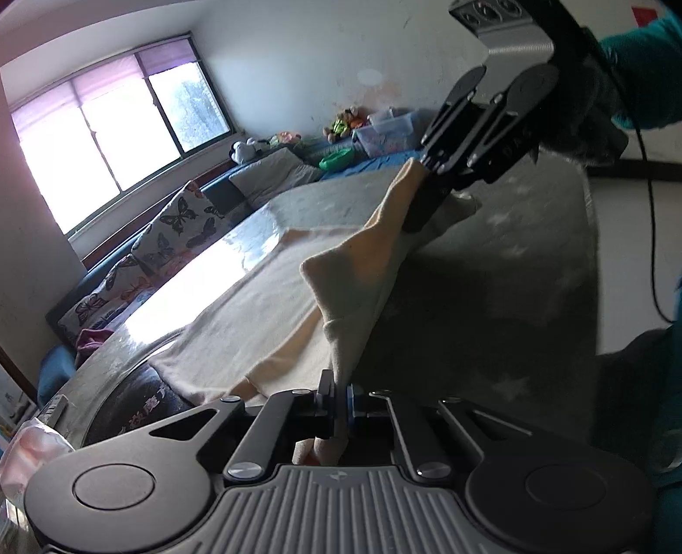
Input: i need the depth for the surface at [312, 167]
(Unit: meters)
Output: ~2.37 m
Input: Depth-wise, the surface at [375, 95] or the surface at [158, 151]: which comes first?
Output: the surface at [375, 95]
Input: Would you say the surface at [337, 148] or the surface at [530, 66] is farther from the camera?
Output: the surface at [337, 148]
